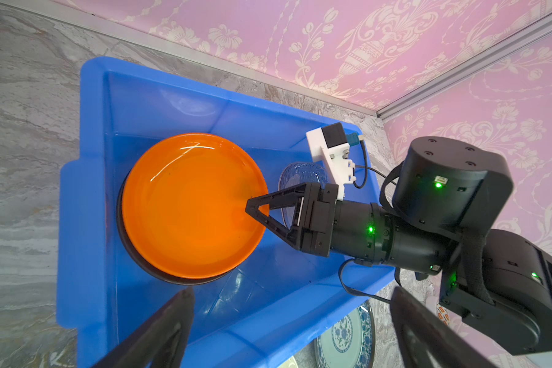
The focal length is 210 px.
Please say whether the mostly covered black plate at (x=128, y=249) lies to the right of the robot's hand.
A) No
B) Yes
A)
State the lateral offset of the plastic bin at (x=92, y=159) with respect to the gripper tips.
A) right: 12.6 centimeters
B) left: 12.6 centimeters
B)
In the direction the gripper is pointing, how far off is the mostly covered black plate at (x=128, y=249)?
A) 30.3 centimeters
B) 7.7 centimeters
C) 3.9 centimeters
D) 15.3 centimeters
B)
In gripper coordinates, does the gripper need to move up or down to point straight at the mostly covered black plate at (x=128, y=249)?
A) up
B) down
B)
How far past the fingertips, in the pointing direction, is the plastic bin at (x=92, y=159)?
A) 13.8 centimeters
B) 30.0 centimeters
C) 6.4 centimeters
C)
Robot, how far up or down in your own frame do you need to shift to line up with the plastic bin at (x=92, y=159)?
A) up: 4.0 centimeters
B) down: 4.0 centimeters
A)
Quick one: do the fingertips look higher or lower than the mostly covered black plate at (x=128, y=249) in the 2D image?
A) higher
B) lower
B)
